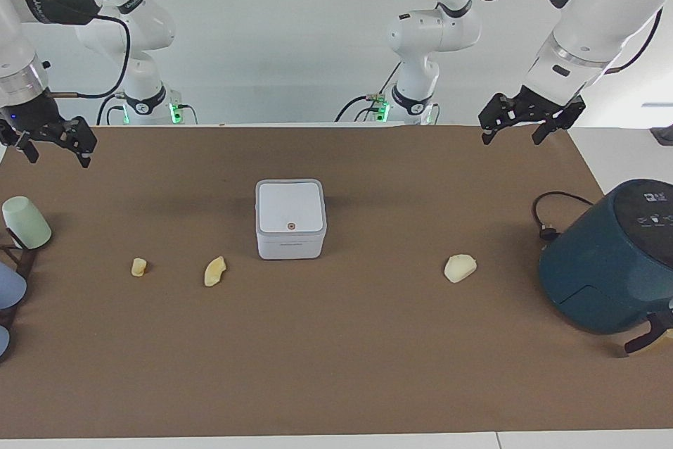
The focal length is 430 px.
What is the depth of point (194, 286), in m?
0.950
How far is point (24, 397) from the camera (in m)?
0.809
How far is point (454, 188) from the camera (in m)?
1.120
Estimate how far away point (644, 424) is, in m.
0.810
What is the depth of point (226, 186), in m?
1.114
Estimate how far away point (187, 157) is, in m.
1.172
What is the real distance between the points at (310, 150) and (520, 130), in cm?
57.7
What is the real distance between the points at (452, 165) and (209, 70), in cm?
111.5
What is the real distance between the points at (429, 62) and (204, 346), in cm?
95.4
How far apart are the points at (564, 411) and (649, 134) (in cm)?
93.0
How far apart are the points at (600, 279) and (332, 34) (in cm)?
128.2
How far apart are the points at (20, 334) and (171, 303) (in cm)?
30.4
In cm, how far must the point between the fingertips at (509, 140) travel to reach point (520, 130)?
5.5
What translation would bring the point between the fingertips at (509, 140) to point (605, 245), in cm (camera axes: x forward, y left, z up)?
1.6, -18.3, -18.8
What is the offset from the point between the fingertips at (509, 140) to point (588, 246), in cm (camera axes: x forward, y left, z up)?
5.5, -17.9, -19.3
